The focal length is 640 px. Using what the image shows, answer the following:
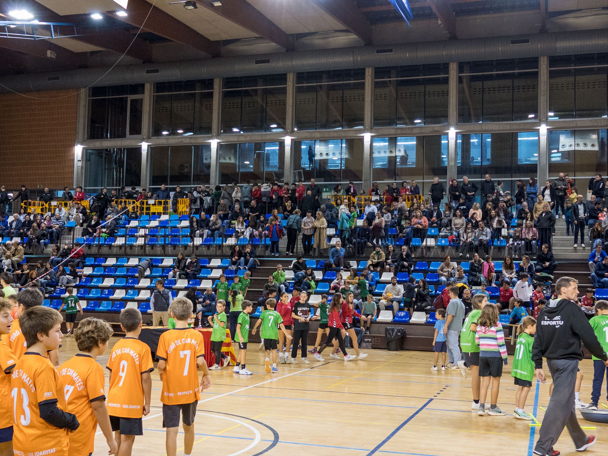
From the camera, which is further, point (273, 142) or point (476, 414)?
point (273, 142)

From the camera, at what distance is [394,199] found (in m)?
24.8

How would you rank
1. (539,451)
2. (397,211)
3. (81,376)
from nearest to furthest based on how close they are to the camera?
(81,376) < (539,451) < (397,211)

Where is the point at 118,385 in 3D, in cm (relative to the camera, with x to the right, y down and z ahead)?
(-154, 131, 529)

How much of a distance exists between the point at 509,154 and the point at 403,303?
35.4ft

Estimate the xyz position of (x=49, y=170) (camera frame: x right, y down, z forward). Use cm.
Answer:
(-1241, -277, 3147)

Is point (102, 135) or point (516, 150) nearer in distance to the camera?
point (516, 150)

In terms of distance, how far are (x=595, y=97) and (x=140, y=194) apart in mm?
19985

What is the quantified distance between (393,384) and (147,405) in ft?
23.4

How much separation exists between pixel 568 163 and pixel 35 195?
23.9 m

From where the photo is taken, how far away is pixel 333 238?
22511mm

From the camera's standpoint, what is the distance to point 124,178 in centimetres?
3127

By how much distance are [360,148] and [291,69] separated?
456 centimetres

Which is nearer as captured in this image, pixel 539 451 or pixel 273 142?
pixel 539 451

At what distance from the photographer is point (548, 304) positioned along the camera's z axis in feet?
23.8

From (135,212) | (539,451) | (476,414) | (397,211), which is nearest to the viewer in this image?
(539,451)

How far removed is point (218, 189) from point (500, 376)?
65.8 feet

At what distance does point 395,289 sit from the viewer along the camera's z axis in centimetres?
1909

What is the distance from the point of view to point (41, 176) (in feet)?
104

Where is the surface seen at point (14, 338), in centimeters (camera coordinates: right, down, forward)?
(-214, 82, 475)

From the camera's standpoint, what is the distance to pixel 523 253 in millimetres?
19688

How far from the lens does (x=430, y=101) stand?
1086 inches

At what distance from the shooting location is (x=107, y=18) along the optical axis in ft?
79.2
